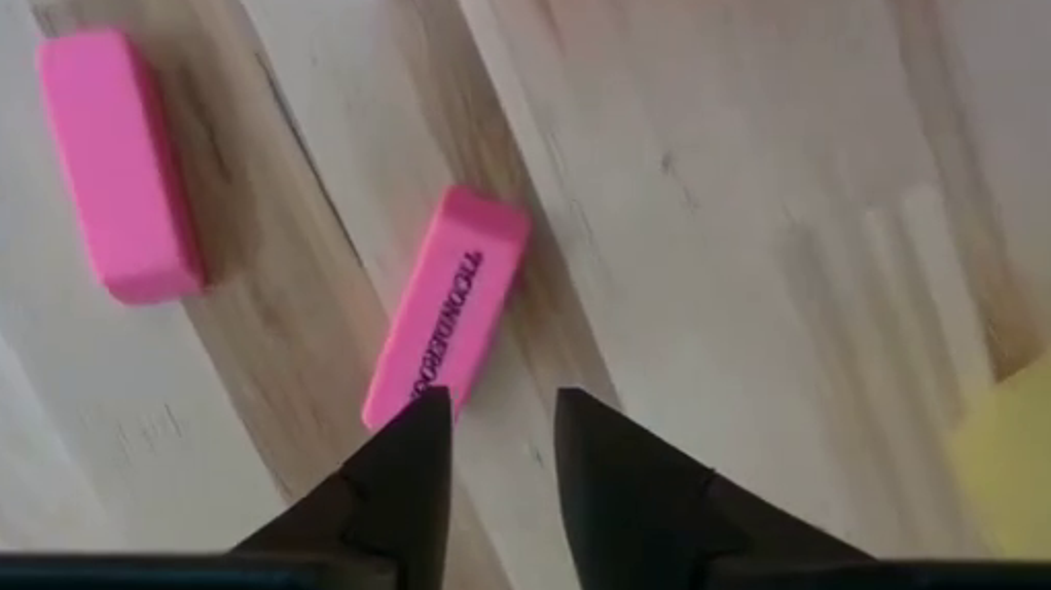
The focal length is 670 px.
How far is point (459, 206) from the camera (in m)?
0.150
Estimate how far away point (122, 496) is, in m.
0.169
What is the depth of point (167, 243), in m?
0.146
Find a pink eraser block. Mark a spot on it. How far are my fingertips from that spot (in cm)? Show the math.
Where the fingertips would meet: pixel (504, 431), depth ~ 11.0 cm
Pink eraser block: pixel (101, 101), depth ~ 14.0 cm
Ahead = object depth - fingertip depth = 14.0 - 11.0 = 3.0 cm
Right of the fingertips ~ -8.2 cm
Down from the fingertips ~ -6.4 cm
Total distance = sqrt(ahead**2 + right**2 + down**2) = sqrt(3.0**2 + (-8.2)**2 + (-6.4)**2) = 10.8 cm
